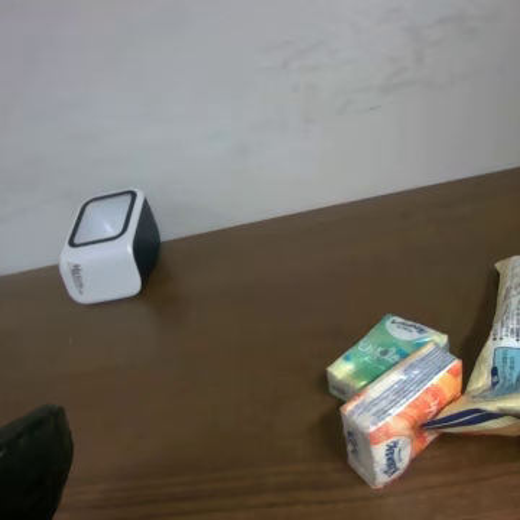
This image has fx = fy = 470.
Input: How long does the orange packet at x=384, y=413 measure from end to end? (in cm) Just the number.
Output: 8.1
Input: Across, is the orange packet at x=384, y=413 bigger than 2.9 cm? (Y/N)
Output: Y
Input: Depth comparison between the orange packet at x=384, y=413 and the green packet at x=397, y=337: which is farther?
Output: green packet
